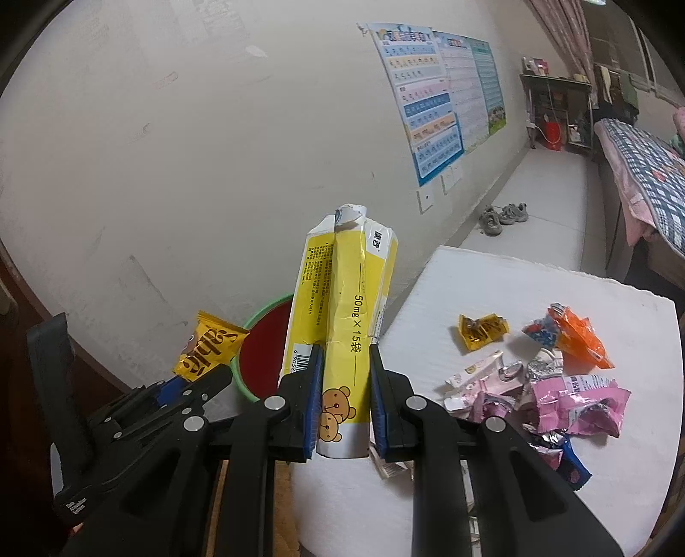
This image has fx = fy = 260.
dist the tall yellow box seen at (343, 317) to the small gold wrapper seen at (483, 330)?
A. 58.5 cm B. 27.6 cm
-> B. 27.6 cm
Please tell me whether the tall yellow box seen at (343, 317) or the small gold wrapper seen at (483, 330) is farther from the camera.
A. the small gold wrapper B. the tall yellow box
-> A. the small gold wrapper
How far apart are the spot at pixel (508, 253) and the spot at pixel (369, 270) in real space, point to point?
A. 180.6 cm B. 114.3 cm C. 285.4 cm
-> B. 114.3 cm
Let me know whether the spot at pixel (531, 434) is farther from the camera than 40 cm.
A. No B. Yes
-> A. No
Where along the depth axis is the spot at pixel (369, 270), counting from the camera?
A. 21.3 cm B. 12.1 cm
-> B. 12.1 cm
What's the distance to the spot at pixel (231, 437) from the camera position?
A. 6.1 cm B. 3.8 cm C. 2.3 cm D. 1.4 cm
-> A. 6.1 cm
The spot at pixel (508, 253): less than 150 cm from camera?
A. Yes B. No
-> A. Yes
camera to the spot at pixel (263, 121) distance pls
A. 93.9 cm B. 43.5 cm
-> B. 43.5 cm
